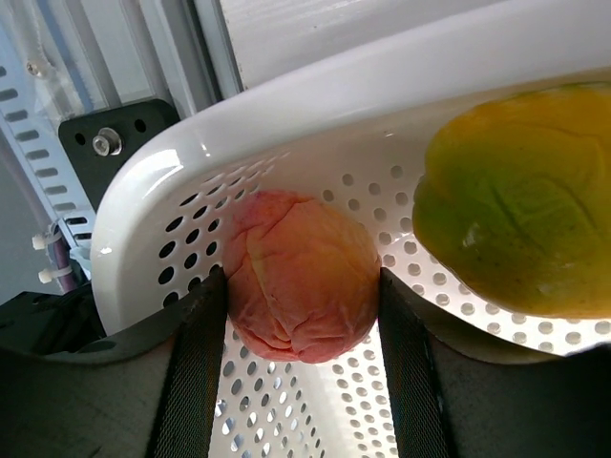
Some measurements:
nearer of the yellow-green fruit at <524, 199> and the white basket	The white basket
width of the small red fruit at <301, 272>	2.1 inches
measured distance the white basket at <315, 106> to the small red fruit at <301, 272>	2.4 inches
